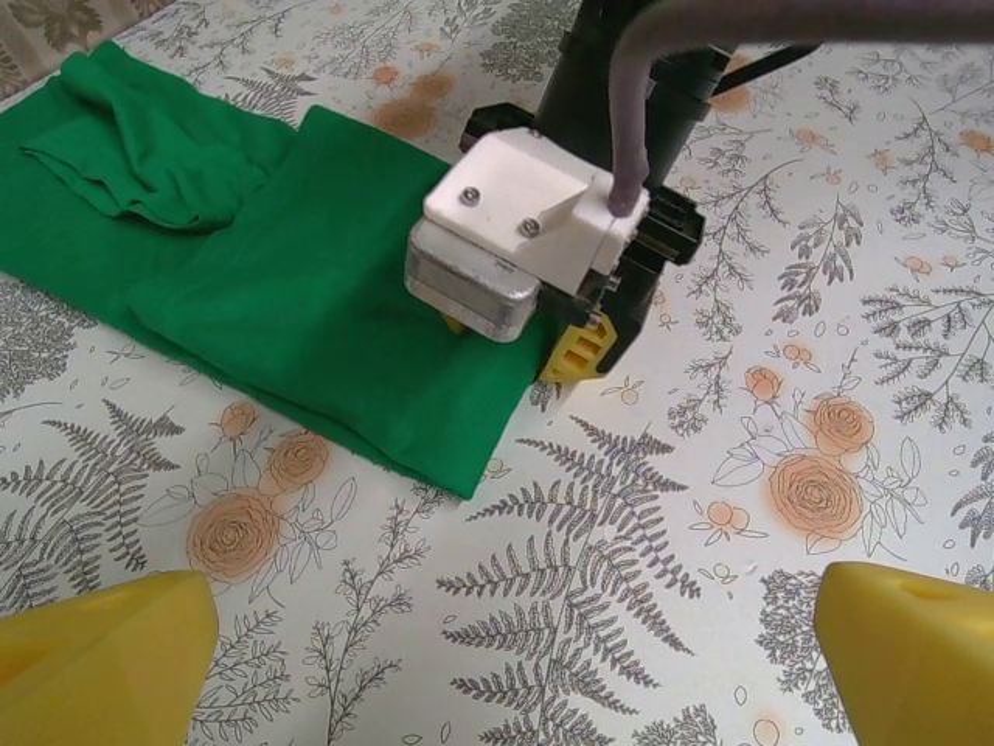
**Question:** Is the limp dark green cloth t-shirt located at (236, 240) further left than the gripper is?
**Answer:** yes

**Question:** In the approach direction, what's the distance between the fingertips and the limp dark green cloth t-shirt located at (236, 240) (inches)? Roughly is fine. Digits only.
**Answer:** 11

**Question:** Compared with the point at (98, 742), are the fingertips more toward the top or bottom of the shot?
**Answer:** top

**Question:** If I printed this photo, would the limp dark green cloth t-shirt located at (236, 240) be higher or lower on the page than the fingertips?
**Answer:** higher

